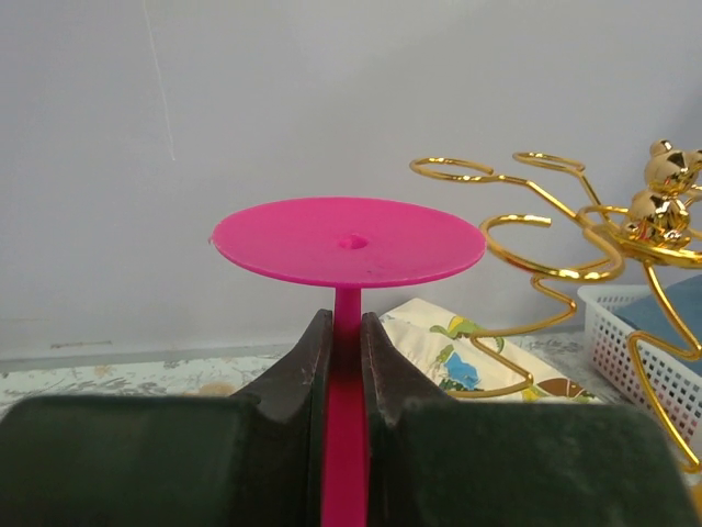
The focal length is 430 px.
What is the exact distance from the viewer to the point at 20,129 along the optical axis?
388mm

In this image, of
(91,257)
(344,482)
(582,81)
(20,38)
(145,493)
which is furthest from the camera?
(582,81)

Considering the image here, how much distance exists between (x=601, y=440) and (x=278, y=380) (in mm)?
66

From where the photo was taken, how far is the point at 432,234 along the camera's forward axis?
124 mm

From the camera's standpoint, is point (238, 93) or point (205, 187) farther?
point (205, 187)

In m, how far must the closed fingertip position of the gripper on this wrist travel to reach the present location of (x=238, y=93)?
0.358

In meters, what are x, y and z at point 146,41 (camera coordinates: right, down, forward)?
(-0.190, -0.209, 0.385)

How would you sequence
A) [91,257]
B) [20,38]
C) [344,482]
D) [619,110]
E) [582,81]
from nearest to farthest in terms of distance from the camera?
[344,482], [20,38], [91,257], [582,81], [619,110]

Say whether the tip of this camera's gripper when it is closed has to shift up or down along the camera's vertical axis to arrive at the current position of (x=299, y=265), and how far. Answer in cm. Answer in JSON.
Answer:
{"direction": "up", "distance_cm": 2.0}

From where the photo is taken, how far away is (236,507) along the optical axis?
0.039m

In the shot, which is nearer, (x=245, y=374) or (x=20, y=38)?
(x=20, y=38)

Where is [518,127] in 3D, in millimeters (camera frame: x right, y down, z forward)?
(210, -180, 540)

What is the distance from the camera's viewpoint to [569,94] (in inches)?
21.23

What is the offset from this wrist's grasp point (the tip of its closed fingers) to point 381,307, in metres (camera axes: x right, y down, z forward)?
(0.042, 0.036, 0.454)

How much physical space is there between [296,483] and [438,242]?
7.6cm

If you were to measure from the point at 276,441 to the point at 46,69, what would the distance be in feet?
1.522

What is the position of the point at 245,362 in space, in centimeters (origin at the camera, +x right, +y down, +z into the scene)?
(-13.3, 11.5, 52.3)

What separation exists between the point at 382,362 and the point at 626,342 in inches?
20.11

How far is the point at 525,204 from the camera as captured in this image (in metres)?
0.599

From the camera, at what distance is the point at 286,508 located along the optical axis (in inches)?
2.40

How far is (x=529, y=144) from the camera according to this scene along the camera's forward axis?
55.6 centimetres

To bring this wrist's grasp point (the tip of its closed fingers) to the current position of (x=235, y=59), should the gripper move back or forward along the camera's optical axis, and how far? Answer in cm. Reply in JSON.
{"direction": "forward", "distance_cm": 26.4}

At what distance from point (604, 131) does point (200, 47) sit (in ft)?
1.720

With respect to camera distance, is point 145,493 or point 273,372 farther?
point 273,372

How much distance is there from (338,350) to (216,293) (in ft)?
1.416

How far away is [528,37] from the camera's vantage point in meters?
0.489

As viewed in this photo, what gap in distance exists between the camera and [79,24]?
1.201ft
